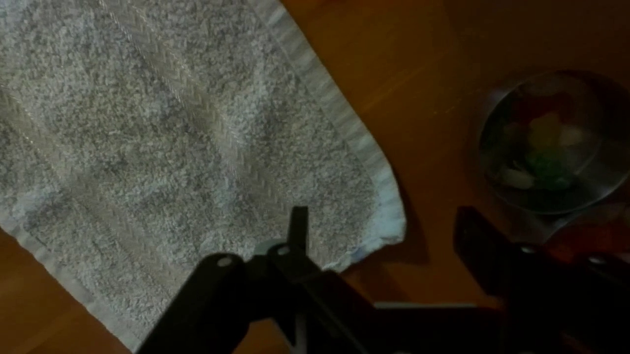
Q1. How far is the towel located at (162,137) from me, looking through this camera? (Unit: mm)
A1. Approx. 211 millimeters

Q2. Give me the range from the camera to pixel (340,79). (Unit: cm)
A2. Approx. 19.2 centimeters

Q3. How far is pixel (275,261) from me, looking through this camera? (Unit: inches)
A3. Approx. 4.5 inches

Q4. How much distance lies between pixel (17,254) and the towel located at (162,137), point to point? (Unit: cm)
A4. Approx. 14.8 centimeters

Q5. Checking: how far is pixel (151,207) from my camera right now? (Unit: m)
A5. Approx. 0.226 meters

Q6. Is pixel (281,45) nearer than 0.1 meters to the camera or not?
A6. No

